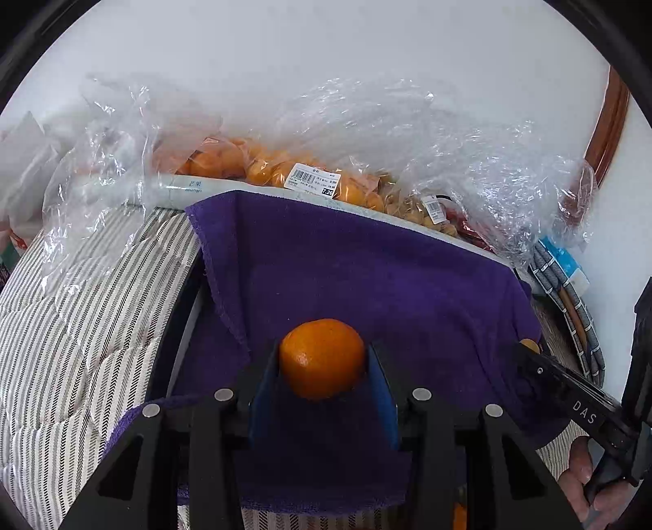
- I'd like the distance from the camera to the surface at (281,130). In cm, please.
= 27.0
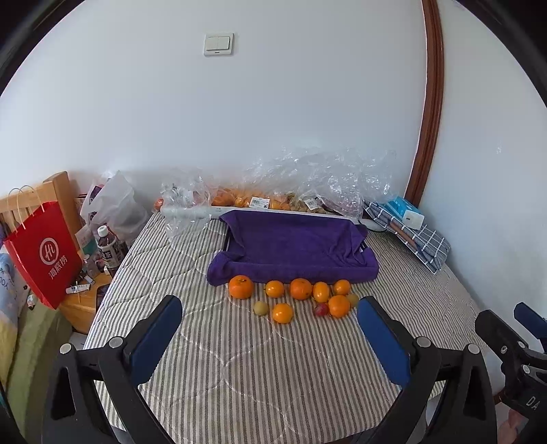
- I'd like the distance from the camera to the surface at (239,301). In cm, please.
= 35.1
